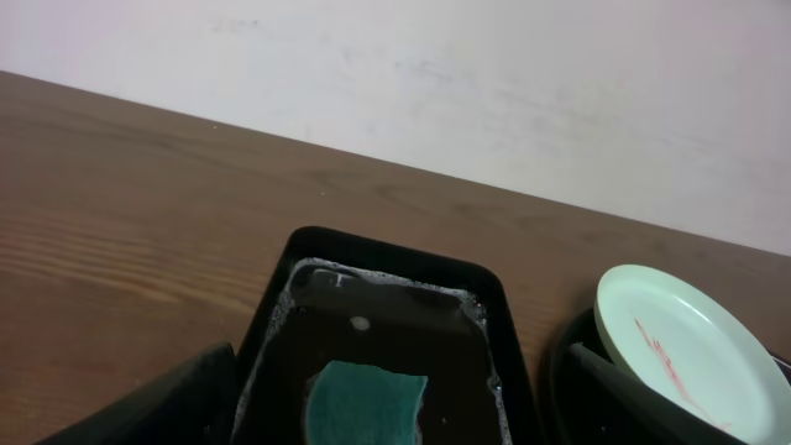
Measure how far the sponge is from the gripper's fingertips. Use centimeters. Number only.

18

